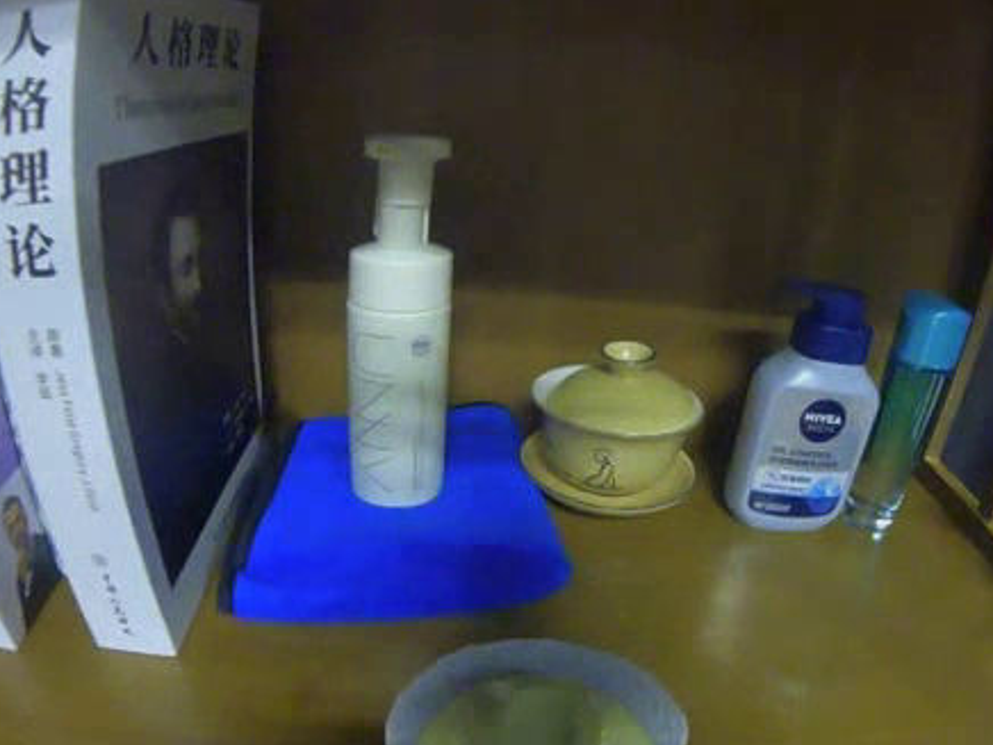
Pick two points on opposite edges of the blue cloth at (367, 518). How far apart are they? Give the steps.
Actual span ≈ 12.6 cm
Endpoints: (255, 530), (545, 501)
Apparent span = √((545 − 255)² + (530 − 501)²) = 291 px
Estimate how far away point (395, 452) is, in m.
0.31
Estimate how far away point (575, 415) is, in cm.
33.3
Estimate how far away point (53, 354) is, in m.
0.17
